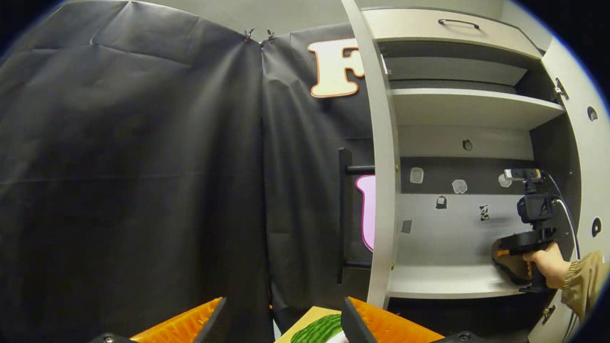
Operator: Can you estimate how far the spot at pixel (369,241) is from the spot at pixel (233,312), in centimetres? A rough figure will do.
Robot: 51 centimetres.
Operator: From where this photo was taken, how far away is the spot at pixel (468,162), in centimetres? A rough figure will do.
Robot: 54 centimetres.
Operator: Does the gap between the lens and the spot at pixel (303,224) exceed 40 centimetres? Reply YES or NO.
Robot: YES.
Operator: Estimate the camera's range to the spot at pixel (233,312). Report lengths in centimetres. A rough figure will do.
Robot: 56 centimetres.
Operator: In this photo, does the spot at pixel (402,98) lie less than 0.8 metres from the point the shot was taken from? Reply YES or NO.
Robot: YES.
